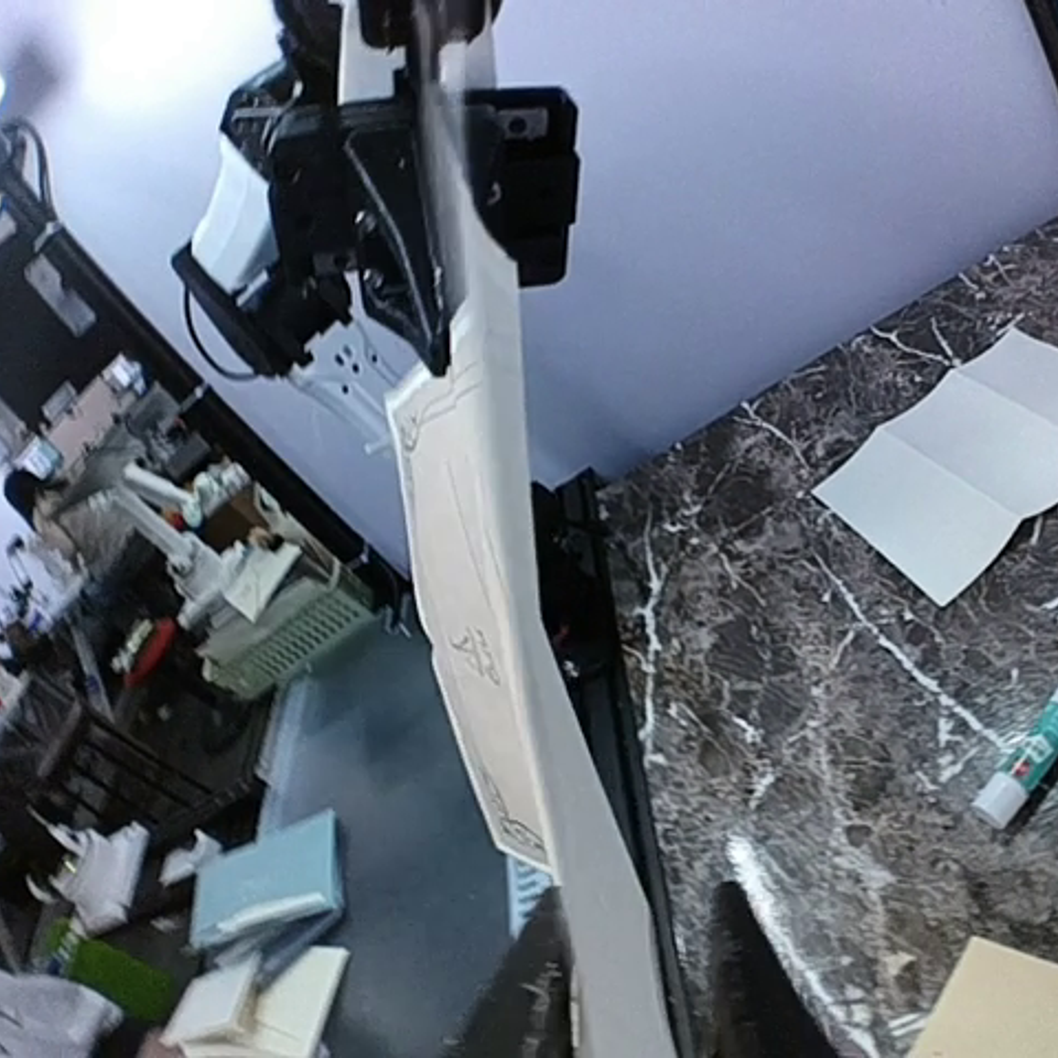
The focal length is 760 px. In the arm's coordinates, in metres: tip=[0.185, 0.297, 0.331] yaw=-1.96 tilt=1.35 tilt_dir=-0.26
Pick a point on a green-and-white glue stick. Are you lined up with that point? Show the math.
Green-and-white glue stick: pixel (1028, 761)
Spot straight below the gripper: below the image
Offset right in the image: about 0.064 m
Offset up in the image: about 0.154 m
Image right, in the arm's axes = (cos(yaw), sin(yaw)) = (cos(-1.96), sin(-1.96)) = (-0.379, -0.925)
Image up, in the arm's axes = (-sin(yaw), cos(yaw)) = (0.925, -0.379)
Move = offset right * image right + offset up * image up = 0.064 * (-0.379, -0.925) + 0.154 * (0.925, -0.379) = (0.118, -0.118) m
Goal = tip + move = (0.185, 0.297) + (0.118, -0.118) = (0.303, 0.179) m
Length of the move = sqrt(0.118^2 + (-0.118)^2) = 0.167 m
Lined up (within 0.02 m)? 0.167 >= 0.02, so no
